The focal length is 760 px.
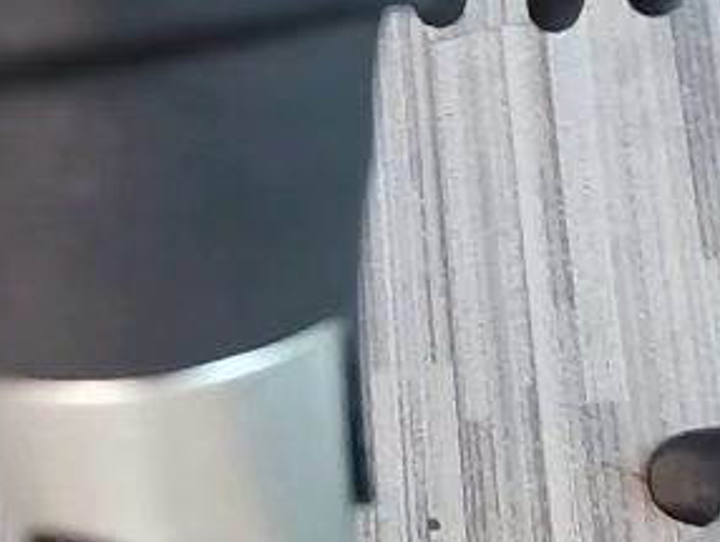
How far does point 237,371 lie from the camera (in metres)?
0.07

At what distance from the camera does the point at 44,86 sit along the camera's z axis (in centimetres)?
6.4

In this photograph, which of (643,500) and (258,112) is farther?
(643,500)

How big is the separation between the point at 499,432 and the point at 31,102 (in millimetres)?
566

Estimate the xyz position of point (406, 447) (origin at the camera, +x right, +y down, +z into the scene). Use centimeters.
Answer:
(3.9, 13.9, 62.8)

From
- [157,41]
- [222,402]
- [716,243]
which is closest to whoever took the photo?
[157,41]

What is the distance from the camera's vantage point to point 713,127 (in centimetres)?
54.7

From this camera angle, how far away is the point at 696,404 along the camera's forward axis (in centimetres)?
53.9

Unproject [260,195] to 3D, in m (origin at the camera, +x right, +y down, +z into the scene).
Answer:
(-0.007, -0.006, 0.057)

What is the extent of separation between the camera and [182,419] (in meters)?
0.08

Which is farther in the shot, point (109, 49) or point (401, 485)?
point (401, 485)

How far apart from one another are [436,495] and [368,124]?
1.918 feet

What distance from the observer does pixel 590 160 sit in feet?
1.92

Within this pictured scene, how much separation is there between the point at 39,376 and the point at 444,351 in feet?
1.80

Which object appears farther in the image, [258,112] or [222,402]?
[222,402]

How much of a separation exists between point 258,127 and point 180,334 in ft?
0.07

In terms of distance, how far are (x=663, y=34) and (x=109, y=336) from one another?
0.59 metres

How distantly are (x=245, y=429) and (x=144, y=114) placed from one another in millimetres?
39

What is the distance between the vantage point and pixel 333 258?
0.204 feet

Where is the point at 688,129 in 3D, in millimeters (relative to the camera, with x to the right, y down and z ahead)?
(251, -107, 555)

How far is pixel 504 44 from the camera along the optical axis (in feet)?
2.04

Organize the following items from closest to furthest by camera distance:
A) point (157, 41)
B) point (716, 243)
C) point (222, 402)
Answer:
point (157, 41) → point (222, 402) → point (716, 243)

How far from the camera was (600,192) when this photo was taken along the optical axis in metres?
0.58
